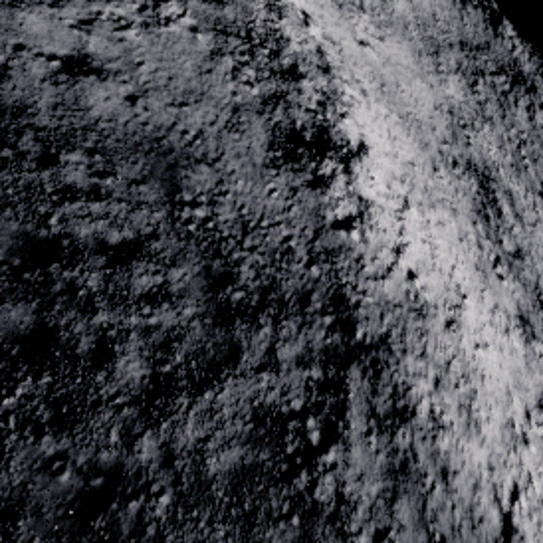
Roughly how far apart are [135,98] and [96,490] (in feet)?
31.8

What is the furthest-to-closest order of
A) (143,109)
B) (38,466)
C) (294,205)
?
1. (294,205)
2. (143,109)
3. (38,466)

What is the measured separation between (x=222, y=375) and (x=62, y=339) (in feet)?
10.9

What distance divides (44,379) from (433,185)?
26777 millimetres

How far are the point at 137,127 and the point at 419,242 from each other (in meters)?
13.5

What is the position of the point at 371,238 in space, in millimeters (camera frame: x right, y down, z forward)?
(2869, -807, 20972)

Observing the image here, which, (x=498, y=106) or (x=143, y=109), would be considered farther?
(x=498, y=106)

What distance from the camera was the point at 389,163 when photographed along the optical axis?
28189 mm

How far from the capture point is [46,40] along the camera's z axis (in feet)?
45.6

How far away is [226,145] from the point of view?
1711 cm

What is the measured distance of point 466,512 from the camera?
50.3 feet

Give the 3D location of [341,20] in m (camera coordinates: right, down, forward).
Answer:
(3.09, -12.39, 36.93)

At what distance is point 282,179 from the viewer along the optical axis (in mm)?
18414

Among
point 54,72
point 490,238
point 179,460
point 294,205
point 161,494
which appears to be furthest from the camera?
point 490,238

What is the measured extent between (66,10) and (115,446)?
1062cm

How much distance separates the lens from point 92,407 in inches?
364

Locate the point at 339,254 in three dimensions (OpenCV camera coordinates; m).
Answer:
(1.71, -0.31, 18.39)

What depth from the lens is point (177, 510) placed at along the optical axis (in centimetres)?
916

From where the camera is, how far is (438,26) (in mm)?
57201

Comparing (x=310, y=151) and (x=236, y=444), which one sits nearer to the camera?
(x=236, y=444)

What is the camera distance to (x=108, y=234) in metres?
11.8

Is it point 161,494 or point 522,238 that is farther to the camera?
point 522,238

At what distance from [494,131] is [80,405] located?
50.2m
